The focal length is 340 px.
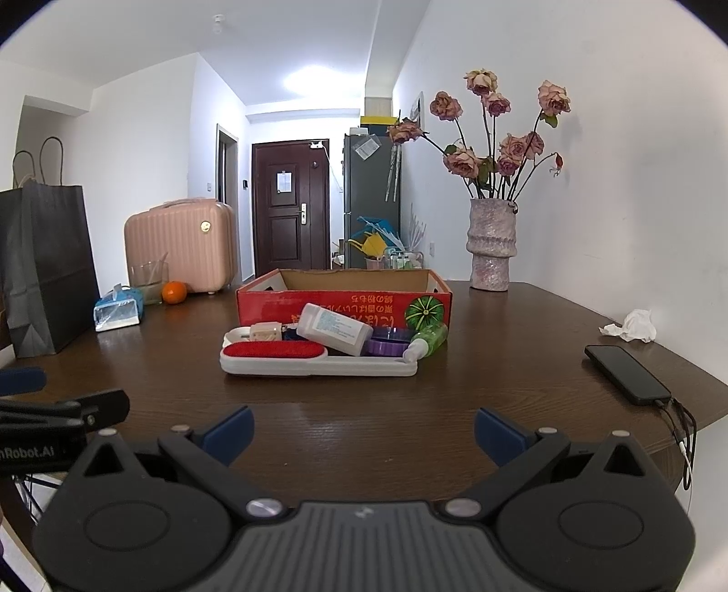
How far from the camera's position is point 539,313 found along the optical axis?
2.127ft

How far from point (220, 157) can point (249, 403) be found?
415.7cm

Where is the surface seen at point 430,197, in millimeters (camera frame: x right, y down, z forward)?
(443, -900, 2177)

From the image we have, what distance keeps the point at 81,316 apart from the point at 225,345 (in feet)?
1.42

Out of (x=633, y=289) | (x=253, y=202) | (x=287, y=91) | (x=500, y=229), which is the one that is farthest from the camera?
(x=253, y=202)

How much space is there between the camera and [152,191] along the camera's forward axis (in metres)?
2.46

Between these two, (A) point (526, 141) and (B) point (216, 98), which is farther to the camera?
(B) point (216, 98)

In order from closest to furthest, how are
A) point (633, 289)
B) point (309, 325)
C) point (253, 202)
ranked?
point (309, 325)
point (633, 289)
point (253, 202)

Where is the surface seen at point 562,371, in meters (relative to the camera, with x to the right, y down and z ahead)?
(0.258, 0.056, 0.391)

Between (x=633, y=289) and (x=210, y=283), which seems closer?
(x=633, y=289)

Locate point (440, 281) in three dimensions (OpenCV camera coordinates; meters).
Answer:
(0.130, -0.082, 0.577)

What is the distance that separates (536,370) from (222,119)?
4248 mm

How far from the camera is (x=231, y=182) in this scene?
13.043 ft

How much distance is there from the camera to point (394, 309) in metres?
0.49

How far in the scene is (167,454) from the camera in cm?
7.0

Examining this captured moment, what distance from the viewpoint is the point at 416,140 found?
7.841 feet

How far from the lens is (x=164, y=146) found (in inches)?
92.70

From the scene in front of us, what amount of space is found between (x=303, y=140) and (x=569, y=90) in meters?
4.66

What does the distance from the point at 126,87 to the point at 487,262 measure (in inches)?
147.02

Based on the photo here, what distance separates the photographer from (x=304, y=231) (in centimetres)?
491.2

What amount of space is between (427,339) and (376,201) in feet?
10.16

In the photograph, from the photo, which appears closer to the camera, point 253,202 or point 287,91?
point 287,91

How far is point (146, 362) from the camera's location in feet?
1.36
